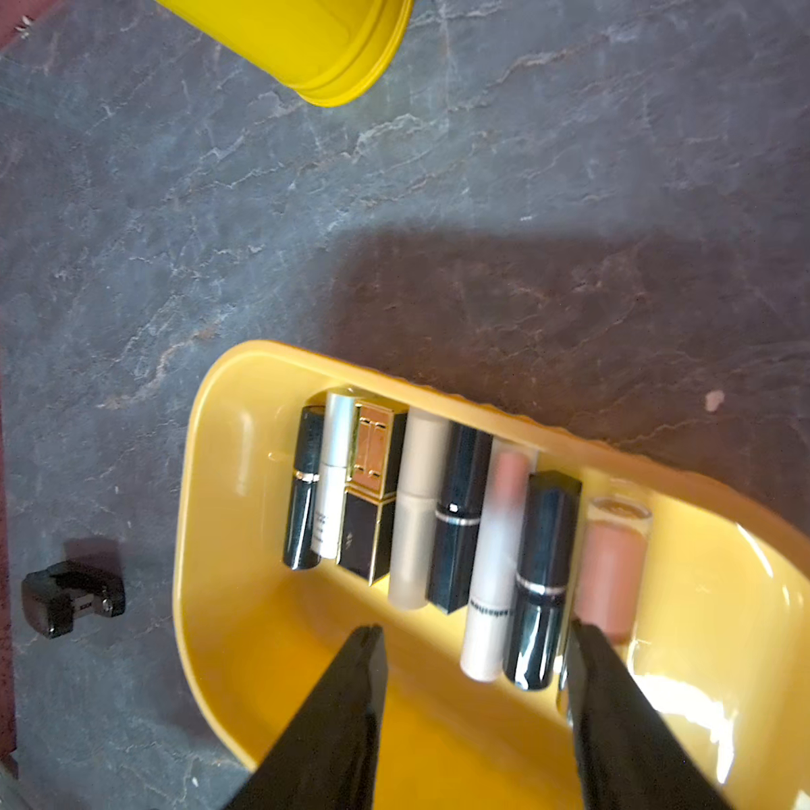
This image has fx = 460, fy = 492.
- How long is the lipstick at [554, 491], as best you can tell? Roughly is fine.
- 3 inches
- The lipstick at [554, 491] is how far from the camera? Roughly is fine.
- 7 inches
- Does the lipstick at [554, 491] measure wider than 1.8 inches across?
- no
